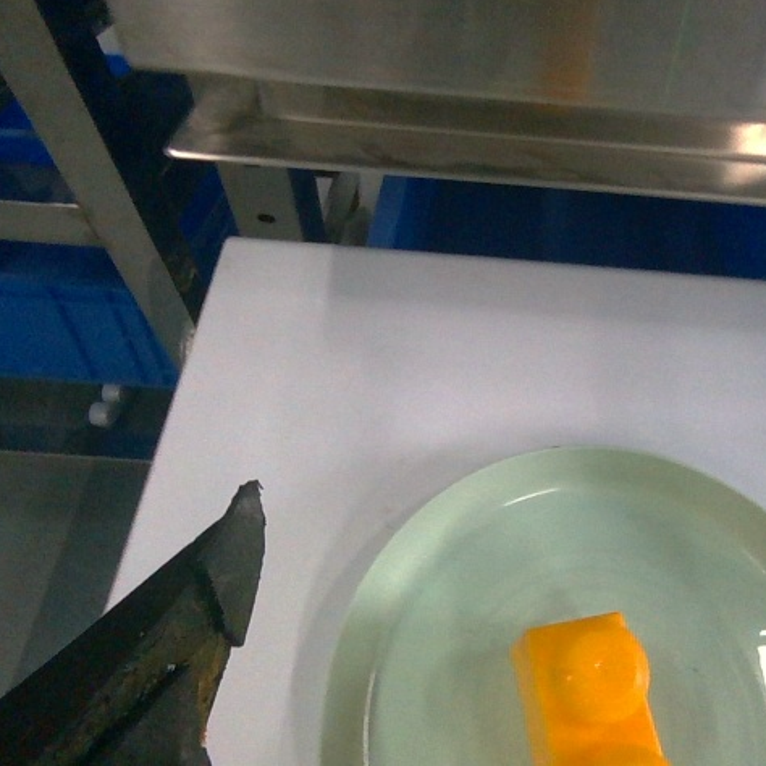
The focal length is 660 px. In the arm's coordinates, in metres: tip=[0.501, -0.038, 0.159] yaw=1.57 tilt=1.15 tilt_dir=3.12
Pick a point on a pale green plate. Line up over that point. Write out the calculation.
Pale green plate: pixel (561, 532)
Where the gripper would land: (476, 706)
Gap right in the picture ≈ 0.033 m
Gap up in the picture ≈ 0.058 m
Picture right, in the arm's axes = (cos(yaw), sin(yaw)) = (cos(1.57), sin(1.57)) = (0.001, 1.000)
Picture up, in the arm's axes = (-sin(yaw), cos(yaw)) = (-1.000, 0.001)
Move = gap right · picture right + gap up · picture up = 0.033 · (0.001, 1.000) + 0.058 · (-1.000, 0.001) = (-0.058, 0.033) m
Target = tip + move = (0.501, -0.038) + (-0.058, 0.033) = (0.443, -0.005) m
Distance to move = √((-0.058)² + 0.033²) = 0.067 m
Lined up already (within 0.02 m)? 0.067 ≥ 0.02, so no
